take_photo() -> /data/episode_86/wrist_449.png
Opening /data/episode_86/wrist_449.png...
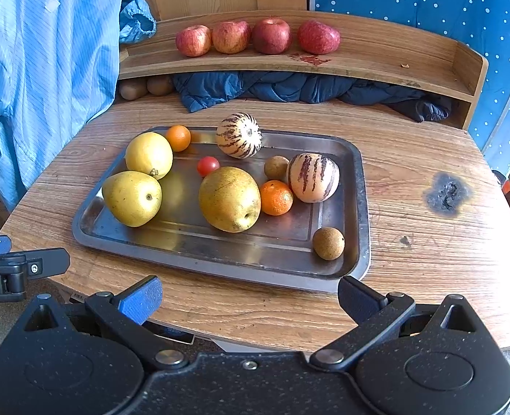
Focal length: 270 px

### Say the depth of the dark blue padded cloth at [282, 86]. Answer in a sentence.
It's 40.2 centimeters away.

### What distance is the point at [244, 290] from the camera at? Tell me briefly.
Looks like 22.7 centimeters.

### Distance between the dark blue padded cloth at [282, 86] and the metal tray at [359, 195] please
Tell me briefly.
Close to 23.2 centimeters.

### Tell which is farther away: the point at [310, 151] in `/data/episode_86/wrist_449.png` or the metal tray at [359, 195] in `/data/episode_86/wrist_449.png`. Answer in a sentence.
The point at [310, 151] in `/data/episode_86/wrist_449.png` is farther.

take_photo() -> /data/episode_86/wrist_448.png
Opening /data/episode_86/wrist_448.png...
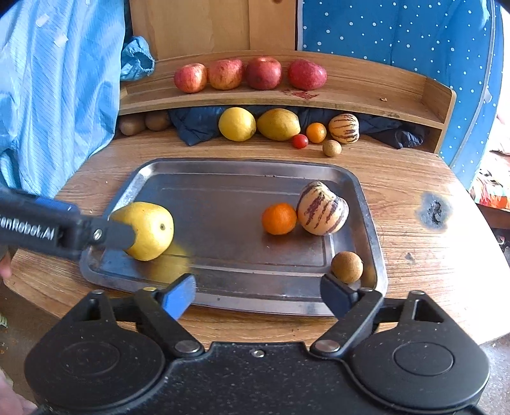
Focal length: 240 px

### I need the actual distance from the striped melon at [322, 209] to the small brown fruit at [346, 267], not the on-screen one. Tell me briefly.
Straight line: 5.4 centimeters.

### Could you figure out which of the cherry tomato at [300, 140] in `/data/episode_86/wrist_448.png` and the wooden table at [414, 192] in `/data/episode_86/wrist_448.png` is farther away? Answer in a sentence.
The cherry tomato is further.

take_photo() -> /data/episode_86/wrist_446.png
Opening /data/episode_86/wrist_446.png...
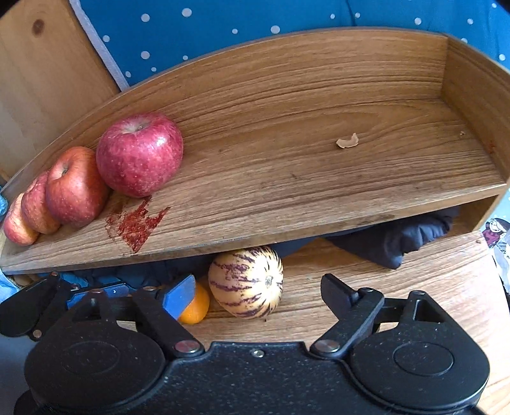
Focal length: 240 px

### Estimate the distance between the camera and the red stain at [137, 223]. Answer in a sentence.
That's 16.1 centimeters.

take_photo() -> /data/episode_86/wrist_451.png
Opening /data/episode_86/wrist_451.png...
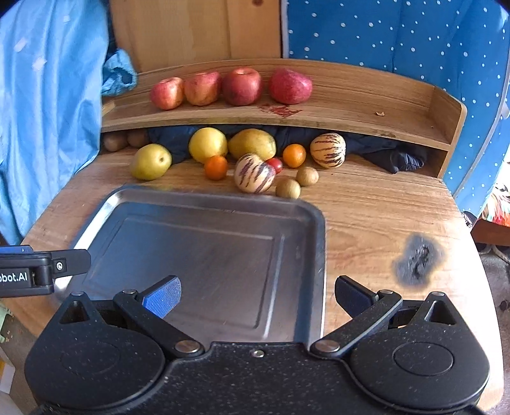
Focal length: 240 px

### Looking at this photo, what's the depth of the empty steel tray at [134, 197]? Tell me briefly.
Roughly 29.6 centimeters from the viewpoint.

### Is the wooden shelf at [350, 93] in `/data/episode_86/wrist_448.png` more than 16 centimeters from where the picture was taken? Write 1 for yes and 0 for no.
1

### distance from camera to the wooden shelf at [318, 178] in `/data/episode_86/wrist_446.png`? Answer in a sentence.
It's about 13.7 centimeters away.

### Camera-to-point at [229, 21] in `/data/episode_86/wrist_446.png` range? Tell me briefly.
Somewhere near 11.7 centimeters.

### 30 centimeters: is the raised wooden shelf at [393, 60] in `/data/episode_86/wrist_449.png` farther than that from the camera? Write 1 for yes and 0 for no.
1

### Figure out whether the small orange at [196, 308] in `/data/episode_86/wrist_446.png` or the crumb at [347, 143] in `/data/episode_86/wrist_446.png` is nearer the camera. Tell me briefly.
Going with the crumb.

